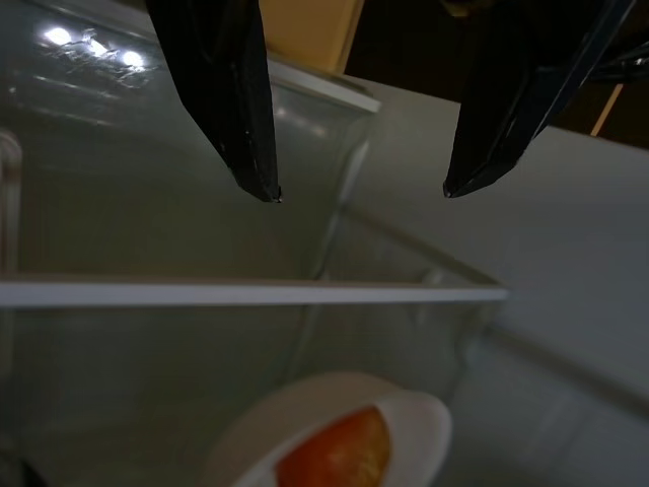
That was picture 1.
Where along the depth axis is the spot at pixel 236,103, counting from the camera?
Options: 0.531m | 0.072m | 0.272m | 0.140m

0.072m

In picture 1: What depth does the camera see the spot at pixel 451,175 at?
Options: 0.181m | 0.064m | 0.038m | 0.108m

0.108m

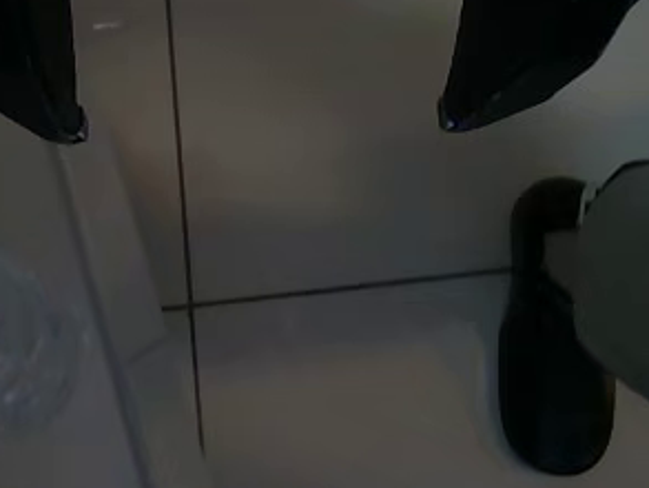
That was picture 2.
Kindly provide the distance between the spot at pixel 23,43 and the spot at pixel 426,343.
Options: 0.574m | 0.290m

0.574m

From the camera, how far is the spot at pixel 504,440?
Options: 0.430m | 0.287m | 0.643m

0.643m

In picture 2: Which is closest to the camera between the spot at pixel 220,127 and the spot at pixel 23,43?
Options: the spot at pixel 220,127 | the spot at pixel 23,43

the spot at pixel 23,43

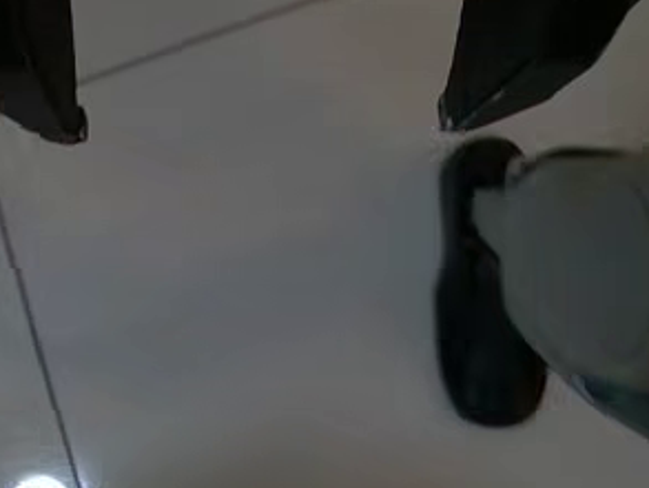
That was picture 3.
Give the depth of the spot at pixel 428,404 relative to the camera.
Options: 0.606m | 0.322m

0.606m

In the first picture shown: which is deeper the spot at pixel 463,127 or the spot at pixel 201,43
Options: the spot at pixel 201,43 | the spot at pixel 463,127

the spot at pixel 463,127

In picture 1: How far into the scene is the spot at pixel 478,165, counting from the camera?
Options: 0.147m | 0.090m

0.090m

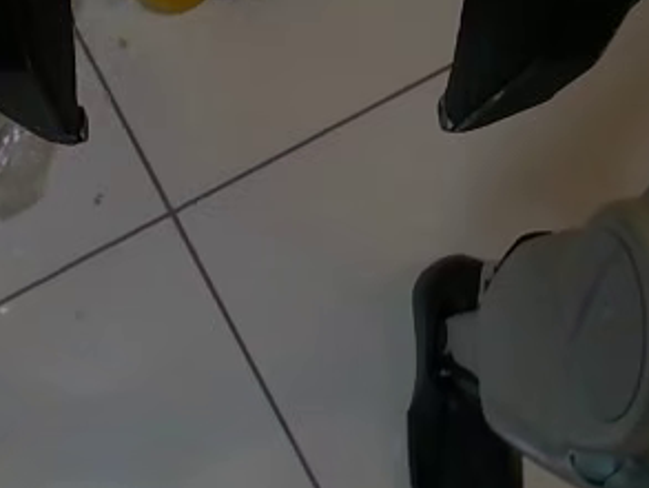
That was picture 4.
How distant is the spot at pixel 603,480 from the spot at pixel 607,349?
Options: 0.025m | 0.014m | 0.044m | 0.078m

0.044m

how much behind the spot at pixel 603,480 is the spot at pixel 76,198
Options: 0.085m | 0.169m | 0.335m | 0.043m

0.335m

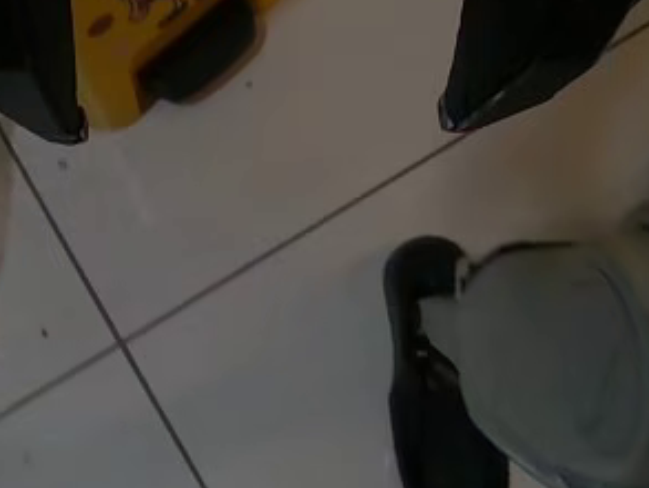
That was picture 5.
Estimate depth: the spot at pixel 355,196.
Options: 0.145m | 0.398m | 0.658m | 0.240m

0.658m

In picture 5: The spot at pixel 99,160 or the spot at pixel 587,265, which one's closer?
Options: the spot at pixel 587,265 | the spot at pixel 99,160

the spot at pixel 587,265

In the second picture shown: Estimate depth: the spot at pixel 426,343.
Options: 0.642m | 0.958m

0.642m

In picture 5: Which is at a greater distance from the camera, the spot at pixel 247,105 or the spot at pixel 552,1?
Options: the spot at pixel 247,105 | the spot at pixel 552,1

the spot at pixel 247,105

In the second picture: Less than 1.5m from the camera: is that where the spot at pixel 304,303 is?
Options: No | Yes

Yes

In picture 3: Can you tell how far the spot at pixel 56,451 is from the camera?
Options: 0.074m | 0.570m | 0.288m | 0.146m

0.570m

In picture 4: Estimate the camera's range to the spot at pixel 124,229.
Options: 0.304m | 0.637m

0.637m

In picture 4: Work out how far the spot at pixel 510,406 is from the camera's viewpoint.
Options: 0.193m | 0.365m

0.365m

